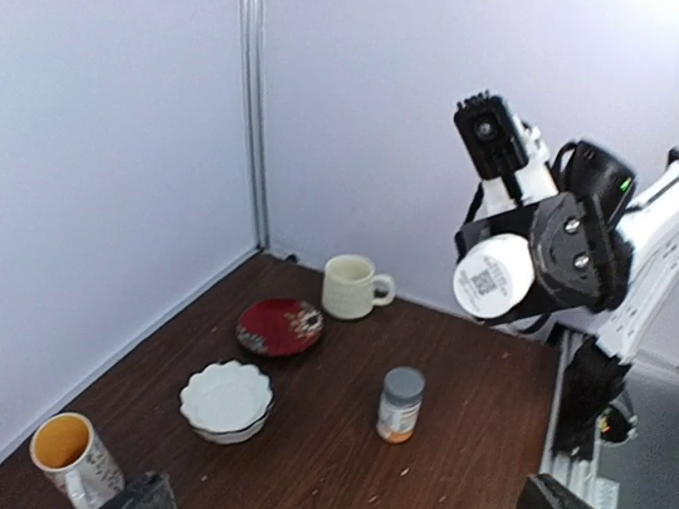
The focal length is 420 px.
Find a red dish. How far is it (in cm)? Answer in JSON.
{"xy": [277, 328], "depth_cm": 76.4}
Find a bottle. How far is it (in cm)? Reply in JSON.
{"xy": [400, 401], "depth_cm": 51.6}
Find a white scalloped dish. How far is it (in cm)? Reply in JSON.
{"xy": [226, 399], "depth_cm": 61.1}
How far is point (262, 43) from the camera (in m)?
0.784
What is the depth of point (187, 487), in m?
0.500
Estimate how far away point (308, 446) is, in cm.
56.7
